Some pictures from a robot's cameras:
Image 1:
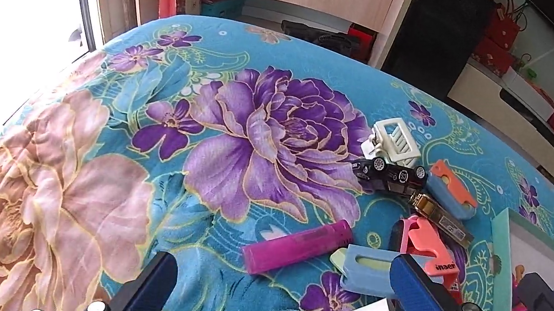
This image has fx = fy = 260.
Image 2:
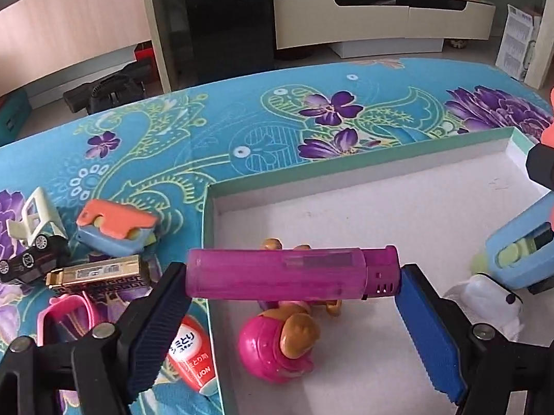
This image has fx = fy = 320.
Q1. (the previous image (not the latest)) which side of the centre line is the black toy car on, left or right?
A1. right

